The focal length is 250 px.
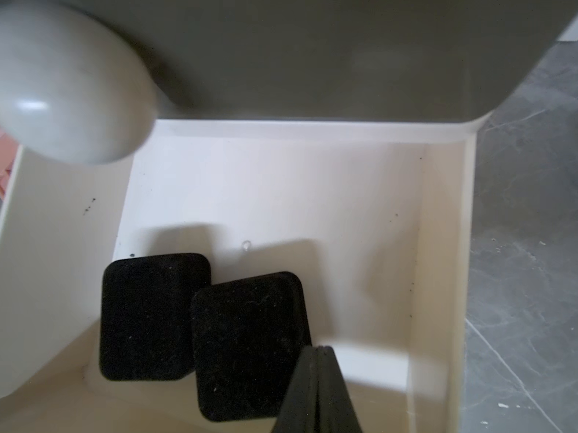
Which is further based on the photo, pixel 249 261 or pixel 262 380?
pixel 249 261

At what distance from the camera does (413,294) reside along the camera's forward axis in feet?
0.391

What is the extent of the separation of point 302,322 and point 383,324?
0.137 feet

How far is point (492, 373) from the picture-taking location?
16.6 centimetres

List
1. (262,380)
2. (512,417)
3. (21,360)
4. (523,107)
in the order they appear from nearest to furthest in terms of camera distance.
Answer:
1. (262,380)
2. (21,360)
3. (512,417)
4. (523,107)

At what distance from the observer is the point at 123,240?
17.1 cm

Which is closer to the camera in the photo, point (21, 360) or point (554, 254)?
point (21, 360)

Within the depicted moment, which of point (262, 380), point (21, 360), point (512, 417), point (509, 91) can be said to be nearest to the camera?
point (509, 91)

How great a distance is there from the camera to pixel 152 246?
0.538 ft

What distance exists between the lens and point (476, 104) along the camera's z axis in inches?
2.31

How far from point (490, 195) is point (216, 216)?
0.210m

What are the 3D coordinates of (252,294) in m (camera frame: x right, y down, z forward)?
(-0.017, 0.035, 0.120)

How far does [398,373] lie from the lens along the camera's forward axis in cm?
11.7

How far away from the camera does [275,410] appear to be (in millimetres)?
109

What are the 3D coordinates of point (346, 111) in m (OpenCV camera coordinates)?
(0.017, -0.028, 0.069)

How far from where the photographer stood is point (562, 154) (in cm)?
17.7

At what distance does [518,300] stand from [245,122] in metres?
0.222

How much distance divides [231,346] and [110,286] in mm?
77

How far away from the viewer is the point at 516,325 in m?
0.166

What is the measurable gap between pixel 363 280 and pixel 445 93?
0.092 m

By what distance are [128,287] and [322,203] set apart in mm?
114

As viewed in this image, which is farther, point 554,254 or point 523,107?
point 523,107

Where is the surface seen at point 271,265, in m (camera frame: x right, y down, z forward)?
(-0.009, 0.026, 0.141)
